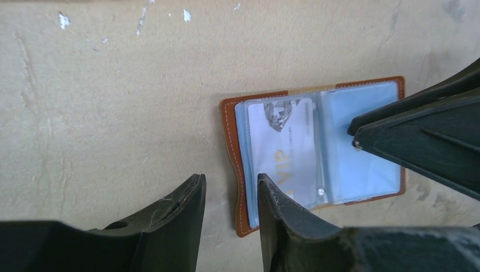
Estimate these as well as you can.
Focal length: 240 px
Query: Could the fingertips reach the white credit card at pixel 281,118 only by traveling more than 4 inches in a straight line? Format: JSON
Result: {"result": false}
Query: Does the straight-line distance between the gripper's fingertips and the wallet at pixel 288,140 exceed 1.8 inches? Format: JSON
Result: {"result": true}
